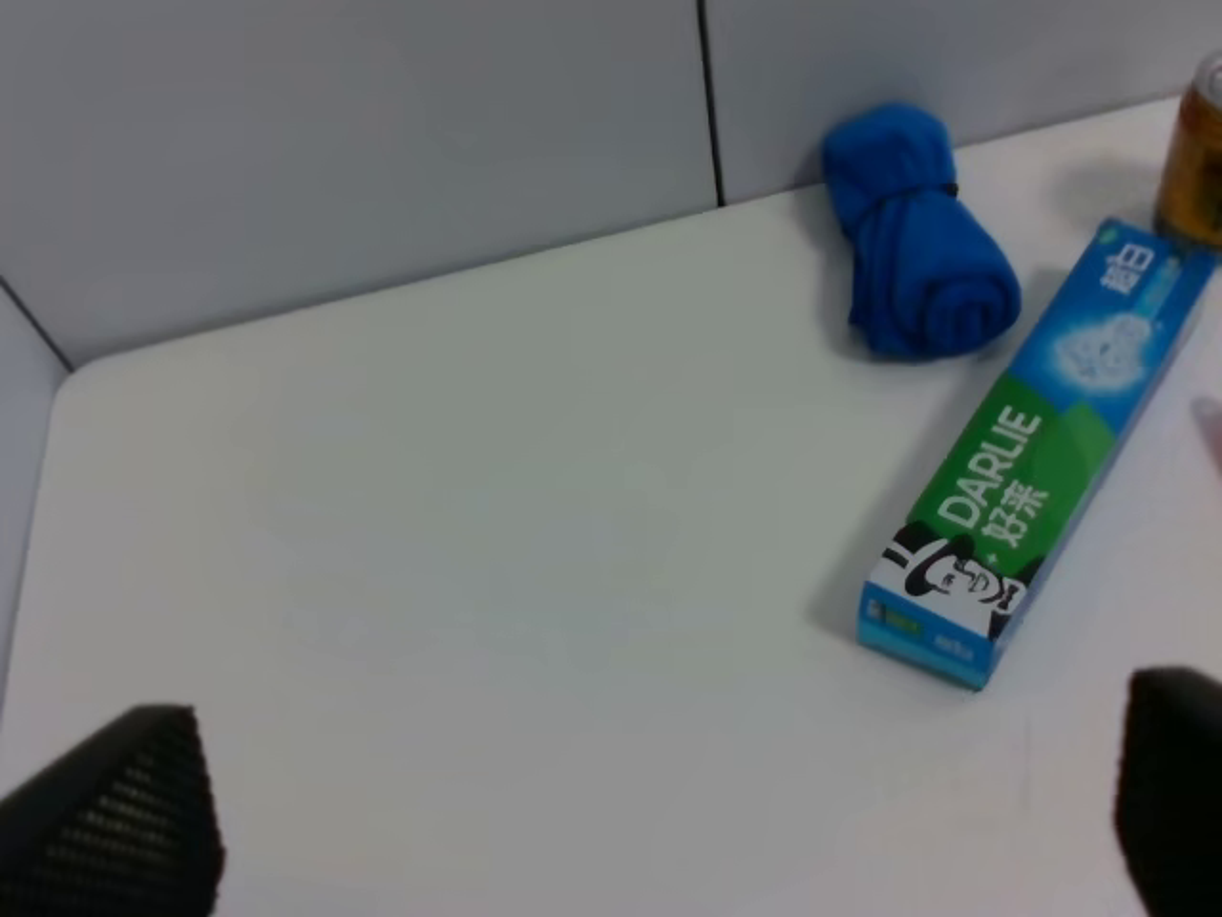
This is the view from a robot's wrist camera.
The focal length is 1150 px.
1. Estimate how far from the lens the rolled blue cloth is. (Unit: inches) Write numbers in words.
Twenty-two inches
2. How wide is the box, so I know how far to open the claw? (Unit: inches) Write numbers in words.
Two inches
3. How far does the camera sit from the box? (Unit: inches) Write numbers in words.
Nineteen inches
